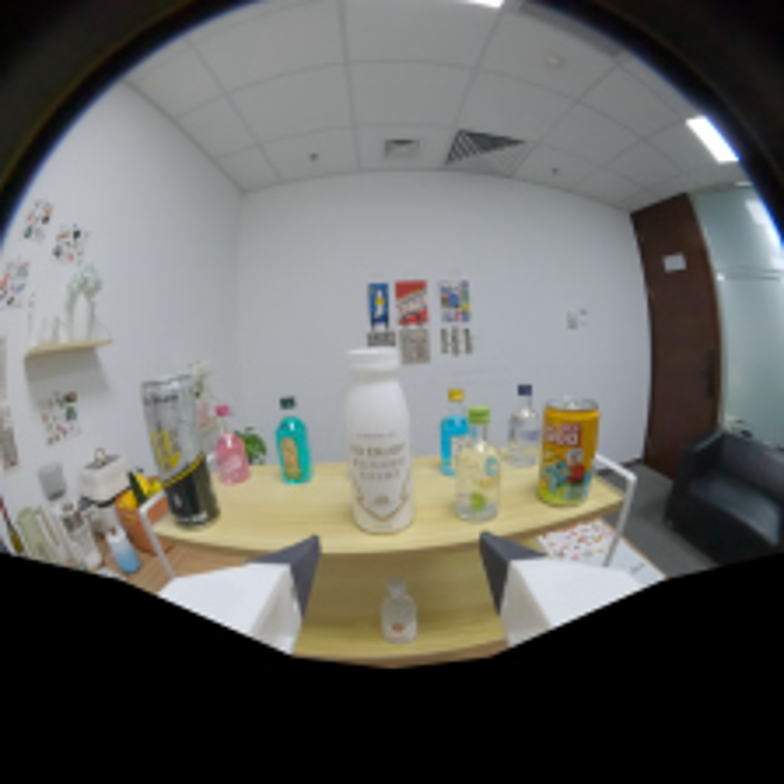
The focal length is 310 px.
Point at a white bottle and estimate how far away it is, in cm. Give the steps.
Pixel: (376, 411)
Edge pixels: (347, 441), (407, 437)
Span in pixels = sqrt((407 - 347)**2 + (441 - 437)**2) = 60 px
True span ~ 4.5 cm
Distance from the camera = focal length * true span / span in pixels = 310 * 4.5 / 60 = 23.2 cm
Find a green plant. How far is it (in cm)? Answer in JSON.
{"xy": [253, 446], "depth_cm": 140.9}
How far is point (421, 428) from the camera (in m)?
2.13
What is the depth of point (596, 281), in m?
2.01
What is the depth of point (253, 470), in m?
0.38
